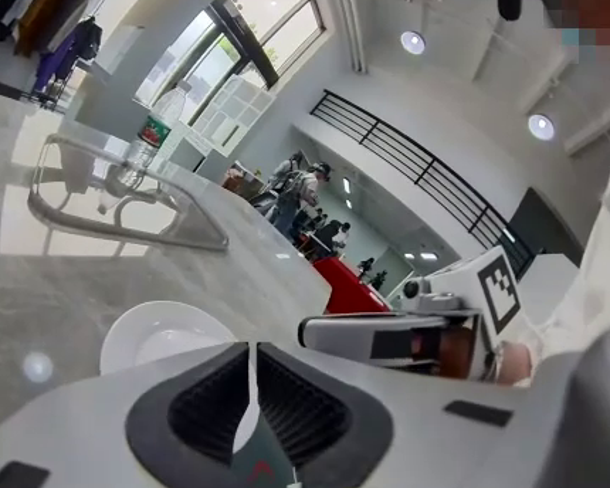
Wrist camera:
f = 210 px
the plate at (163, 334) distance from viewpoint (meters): 0.16
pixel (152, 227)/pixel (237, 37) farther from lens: pixel (237, 37)
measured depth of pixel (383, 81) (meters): 4.60
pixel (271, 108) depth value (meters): 2.77
